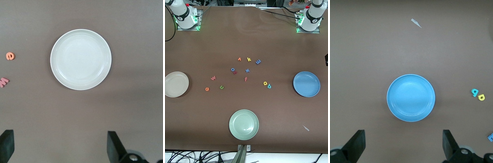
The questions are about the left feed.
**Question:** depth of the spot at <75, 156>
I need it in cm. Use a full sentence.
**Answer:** From the lens, the spot at <75, 156> is about 62.9 cm away.

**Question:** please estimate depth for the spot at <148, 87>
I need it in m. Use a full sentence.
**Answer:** The camera sees the spot at <148, 87> at a depth of 0.579 m.

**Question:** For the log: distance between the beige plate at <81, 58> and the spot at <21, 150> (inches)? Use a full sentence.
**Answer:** The straight-line distance between the beige plate at <81, 58> and the spot at <21, 150> is 16.5 in.

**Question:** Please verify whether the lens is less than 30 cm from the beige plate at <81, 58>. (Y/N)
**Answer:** N.

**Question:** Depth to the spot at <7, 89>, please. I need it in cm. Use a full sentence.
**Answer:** In camera coordinates, the spot at <7, 89> has a depth of 54.1 cm.

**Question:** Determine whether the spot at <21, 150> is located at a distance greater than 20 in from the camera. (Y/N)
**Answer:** Y.

